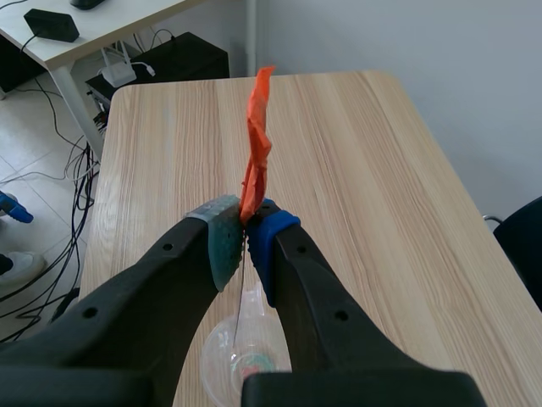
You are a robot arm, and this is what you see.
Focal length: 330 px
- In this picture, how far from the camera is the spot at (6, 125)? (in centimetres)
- 165.5 centimetres
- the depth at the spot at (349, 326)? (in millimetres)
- 63 millimetres
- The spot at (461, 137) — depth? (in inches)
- 39.6 inches
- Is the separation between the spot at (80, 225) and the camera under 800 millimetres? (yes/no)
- No
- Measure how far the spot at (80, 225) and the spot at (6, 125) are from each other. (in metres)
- 0.811 metres
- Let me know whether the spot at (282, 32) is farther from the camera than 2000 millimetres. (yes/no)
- No
